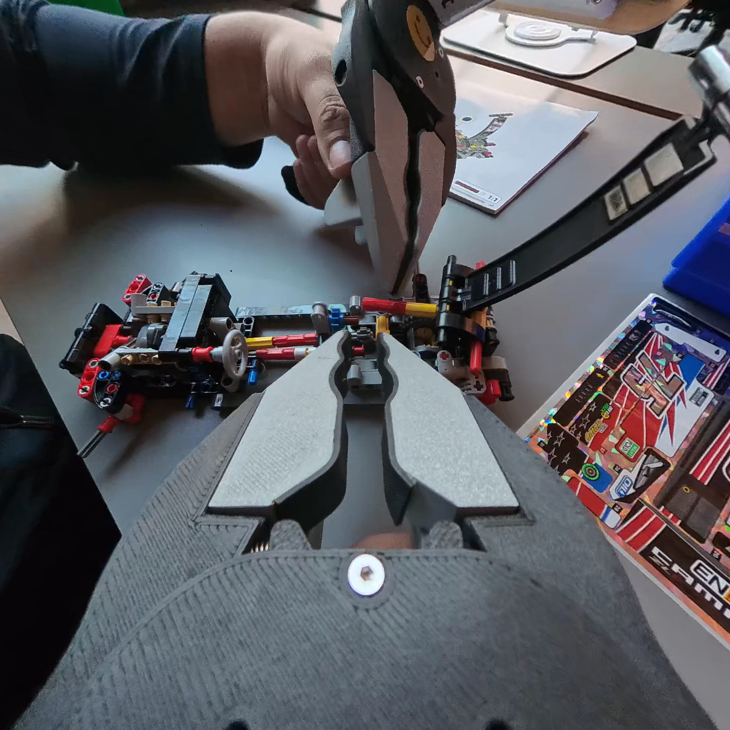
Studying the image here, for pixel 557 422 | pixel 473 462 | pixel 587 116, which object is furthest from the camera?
pixel 587 116

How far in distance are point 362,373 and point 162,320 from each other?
0.12m

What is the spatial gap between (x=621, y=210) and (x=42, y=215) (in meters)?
0.43

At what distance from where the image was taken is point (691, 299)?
20.6 centimetres

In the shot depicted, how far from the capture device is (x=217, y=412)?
0.18 metres

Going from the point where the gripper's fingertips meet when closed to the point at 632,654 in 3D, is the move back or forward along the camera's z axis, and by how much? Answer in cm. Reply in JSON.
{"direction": "back", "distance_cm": 10.8}

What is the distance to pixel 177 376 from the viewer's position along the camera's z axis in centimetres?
17.2

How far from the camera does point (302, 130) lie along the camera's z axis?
0.706 ft

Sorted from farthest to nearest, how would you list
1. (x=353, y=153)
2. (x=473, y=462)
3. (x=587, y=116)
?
(x=587, y=116) > (x=353, y=153) > (x=473, y=462)

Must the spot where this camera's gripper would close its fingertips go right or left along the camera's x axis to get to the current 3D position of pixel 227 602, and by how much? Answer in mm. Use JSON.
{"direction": "left", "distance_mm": 20}

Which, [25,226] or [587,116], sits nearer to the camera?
[25,226]

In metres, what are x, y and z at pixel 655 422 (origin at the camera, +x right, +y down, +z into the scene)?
(0.159, 0.031, 0.168)

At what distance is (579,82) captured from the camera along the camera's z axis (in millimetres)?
369

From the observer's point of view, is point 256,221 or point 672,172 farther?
point 256,221

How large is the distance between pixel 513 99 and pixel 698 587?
1.477ft

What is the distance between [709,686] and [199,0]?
1055mm

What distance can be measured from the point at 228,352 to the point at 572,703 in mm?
140

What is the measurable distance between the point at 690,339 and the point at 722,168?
215 millimetres

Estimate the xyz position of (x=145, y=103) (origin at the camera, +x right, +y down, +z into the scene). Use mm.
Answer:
(-167, -200, 234)

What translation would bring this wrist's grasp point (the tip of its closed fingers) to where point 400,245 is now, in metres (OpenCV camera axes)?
(0.018, -0.046, 0.001)

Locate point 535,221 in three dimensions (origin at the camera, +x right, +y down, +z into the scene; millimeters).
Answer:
(140, -118, 252)

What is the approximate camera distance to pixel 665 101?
338 millimetres

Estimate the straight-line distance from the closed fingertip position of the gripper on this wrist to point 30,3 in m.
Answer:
0.35

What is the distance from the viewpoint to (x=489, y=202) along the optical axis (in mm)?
261

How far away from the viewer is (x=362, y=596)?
4.8 cm

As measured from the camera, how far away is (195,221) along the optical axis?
27.0 cm

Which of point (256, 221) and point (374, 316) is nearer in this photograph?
point (374, 316)
